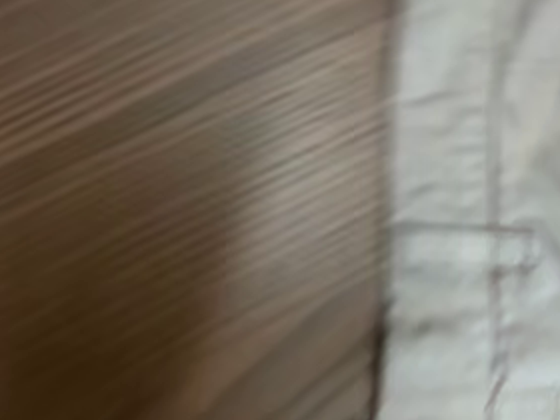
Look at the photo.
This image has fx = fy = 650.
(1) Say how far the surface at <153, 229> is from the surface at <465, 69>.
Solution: 129mm
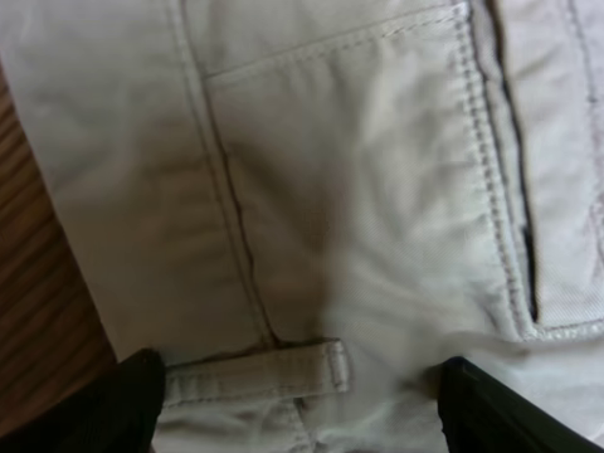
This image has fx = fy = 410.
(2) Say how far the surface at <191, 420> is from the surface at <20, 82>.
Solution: 86mm
